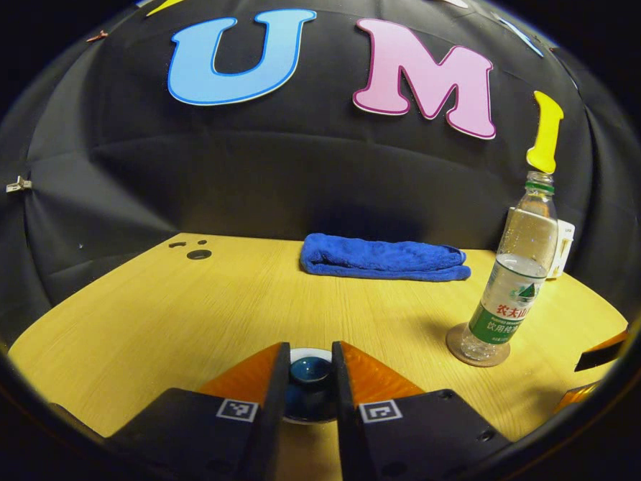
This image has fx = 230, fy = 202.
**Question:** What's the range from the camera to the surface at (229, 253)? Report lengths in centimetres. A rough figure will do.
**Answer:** 47 centimetres

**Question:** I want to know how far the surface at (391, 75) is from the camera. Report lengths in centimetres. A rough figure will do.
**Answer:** 32 centimetres

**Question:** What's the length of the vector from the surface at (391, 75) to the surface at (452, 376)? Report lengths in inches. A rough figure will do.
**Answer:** 21 inches

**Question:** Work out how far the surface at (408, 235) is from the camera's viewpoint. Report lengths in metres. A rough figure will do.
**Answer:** 0.54 metres

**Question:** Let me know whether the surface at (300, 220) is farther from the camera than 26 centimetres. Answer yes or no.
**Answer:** yes

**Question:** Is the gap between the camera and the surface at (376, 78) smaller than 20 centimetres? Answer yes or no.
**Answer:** no

